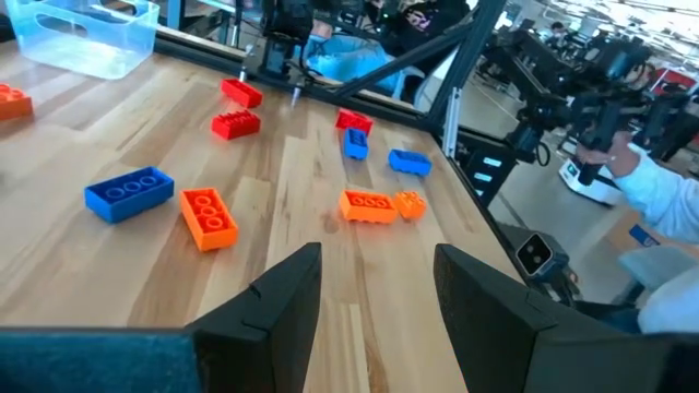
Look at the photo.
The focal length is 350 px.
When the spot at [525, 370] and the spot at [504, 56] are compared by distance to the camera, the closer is the spot at [525, 370].
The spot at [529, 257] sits 45cm from the camera.
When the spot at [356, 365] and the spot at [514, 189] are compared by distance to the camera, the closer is the spot at [356, 365].
